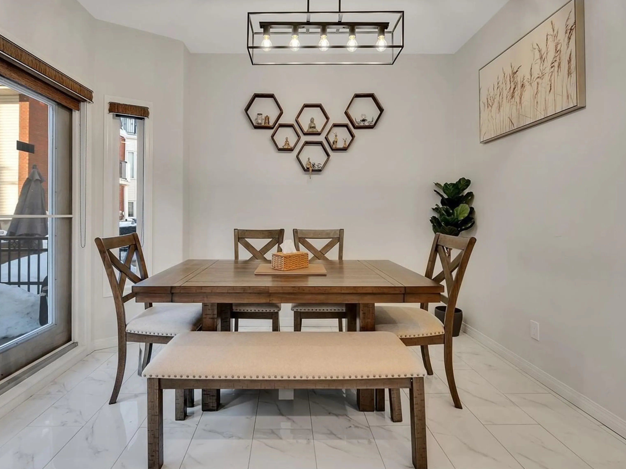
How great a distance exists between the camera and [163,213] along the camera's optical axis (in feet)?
10.1

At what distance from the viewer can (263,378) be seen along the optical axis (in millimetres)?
1467

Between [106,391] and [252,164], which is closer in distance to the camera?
[106,391]

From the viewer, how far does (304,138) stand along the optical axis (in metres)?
3.50

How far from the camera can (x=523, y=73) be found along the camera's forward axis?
253 centimetres

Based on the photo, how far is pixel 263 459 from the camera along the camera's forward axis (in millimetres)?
1580

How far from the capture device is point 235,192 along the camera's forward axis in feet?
11.4

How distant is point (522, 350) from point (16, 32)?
3.75 m

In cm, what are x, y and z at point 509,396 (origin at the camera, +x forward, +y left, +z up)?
(226, -114, -94)

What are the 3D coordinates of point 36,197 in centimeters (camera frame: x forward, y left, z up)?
(222, 181, 24)

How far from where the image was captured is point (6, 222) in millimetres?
1986

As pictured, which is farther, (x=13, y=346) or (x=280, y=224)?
(x=280, y=224)

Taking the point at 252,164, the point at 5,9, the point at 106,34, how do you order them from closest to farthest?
1. the point at 5,9
2. the point at 106,34
3. the point at 252,164

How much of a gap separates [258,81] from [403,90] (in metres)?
1.42

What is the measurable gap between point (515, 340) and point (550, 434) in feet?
3.03

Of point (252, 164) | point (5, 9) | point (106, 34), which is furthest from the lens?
point (252, 164)

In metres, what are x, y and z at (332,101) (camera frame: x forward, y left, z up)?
(3.50, -0.18, 1.31)

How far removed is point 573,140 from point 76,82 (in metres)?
3.23

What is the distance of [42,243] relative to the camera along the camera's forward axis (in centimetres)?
231

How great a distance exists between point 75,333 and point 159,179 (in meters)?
1.37

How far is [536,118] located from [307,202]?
75.8 inches

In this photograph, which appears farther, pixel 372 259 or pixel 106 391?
pixel 372 259

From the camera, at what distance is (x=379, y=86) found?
354 centimetres
